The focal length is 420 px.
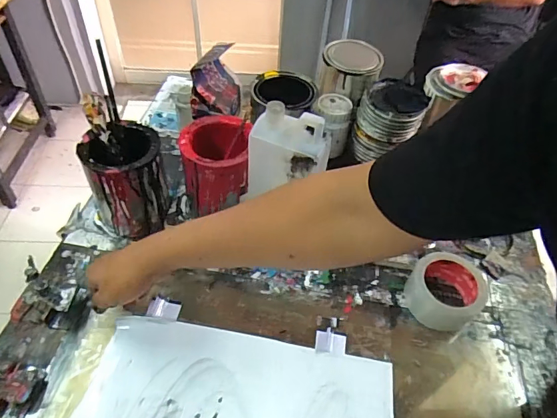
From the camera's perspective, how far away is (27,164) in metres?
1.923

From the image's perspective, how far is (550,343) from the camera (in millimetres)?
593

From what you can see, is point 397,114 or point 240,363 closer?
point 240,363

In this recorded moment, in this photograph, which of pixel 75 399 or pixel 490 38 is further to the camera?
pixel 490 38

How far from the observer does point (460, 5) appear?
161.5cm

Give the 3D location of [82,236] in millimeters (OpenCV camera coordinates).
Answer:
(-304, 43, 653)

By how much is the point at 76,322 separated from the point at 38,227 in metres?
1.372

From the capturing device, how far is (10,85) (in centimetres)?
196.1

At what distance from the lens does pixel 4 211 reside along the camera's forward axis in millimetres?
1741

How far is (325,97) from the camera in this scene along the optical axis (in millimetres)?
747

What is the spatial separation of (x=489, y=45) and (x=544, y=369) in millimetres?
1458

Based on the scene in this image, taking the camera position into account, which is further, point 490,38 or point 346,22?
point 346,22

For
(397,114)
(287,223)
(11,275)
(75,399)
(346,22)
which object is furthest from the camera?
(346,22)

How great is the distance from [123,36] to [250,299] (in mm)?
2140

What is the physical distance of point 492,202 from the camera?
0.770 m

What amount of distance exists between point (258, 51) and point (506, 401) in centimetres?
223.4

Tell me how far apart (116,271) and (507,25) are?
1.770m

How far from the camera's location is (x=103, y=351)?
537 millimetres

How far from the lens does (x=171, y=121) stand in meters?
0.861

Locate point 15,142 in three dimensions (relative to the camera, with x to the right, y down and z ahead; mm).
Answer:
(-1227, -309, 1963)

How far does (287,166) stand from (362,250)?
0.174m

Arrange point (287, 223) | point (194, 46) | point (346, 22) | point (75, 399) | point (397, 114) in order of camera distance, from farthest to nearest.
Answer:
point (194, 46) → point (346, 22) → point (397, 114) → point (75, 399) → point (287, 223)

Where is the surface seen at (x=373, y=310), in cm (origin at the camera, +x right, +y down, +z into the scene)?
(13.7, 14.7, 60.9)
